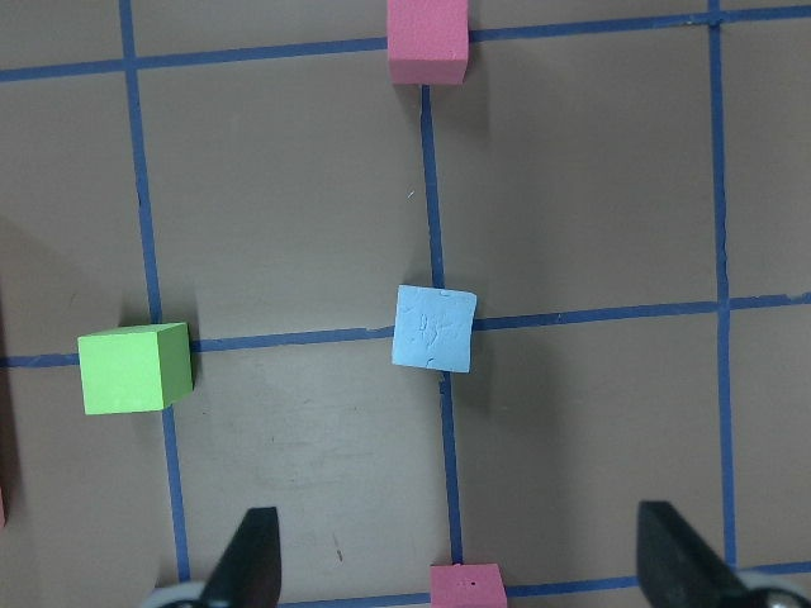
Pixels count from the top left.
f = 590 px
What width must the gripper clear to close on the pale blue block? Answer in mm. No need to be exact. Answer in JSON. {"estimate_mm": 58}
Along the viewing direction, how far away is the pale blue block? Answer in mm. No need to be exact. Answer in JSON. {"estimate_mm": 457}
